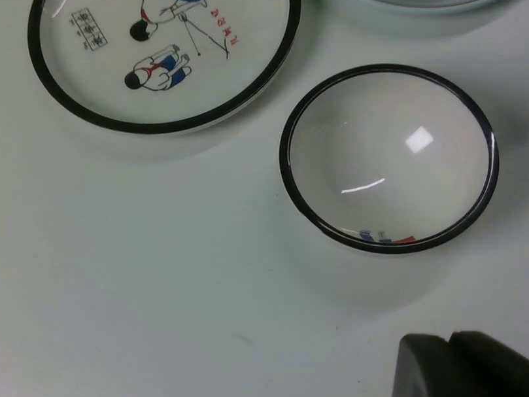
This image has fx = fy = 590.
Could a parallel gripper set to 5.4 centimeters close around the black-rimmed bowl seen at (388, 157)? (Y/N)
N.
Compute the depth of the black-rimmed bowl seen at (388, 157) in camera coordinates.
Approx. 36.2 centimeters.
